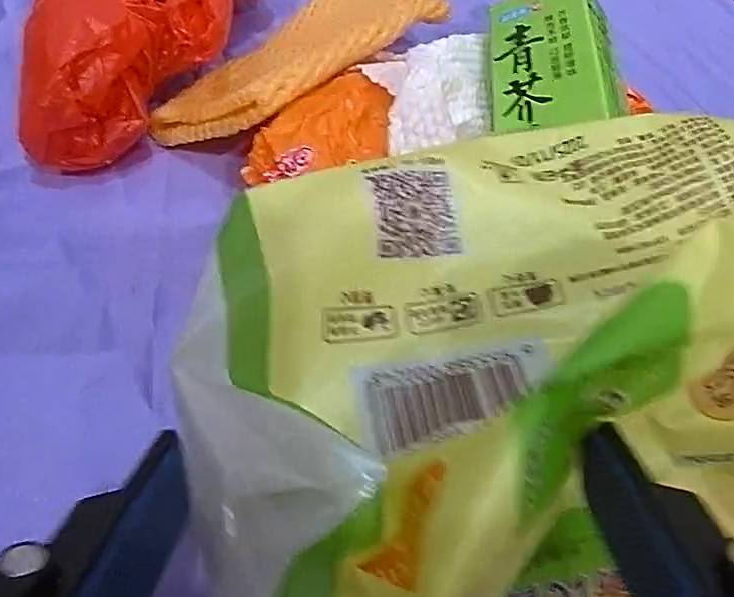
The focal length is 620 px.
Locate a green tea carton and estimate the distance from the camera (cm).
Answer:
[547,57], 19.1 cm

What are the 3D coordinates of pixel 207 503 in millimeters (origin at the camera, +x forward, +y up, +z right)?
(93, -33, -26)

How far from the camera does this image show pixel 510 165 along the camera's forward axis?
121 mm

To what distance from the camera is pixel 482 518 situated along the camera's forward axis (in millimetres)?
79

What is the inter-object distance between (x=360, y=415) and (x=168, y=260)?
114 mm

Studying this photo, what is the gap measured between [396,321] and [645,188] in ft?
0.178

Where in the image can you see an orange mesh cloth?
[301,57]

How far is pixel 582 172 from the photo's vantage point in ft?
0.377

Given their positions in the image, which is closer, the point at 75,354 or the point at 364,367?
the point at 364,367

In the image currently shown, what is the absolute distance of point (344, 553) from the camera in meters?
0.081

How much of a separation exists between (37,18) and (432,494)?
0.620 ft

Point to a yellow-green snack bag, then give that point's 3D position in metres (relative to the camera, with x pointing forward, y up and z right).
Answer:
[542,318], at (0.095, -0.003, 0.028)

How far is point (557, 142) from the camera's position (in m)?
0.124

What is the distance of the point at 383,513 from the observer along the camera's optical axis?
0.082 m

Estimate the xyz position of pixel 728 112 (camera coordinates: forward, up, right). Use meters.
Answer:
(0.308, 0.108, 0.214)

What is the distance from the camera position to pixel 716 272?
0.090 metres

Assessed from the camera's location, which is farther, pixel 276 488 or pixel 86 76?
pixel 86 76

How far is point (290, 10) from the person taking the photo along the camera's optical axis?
0.280 meters

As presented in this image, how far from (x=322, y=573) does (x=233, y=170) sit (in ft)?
0.520
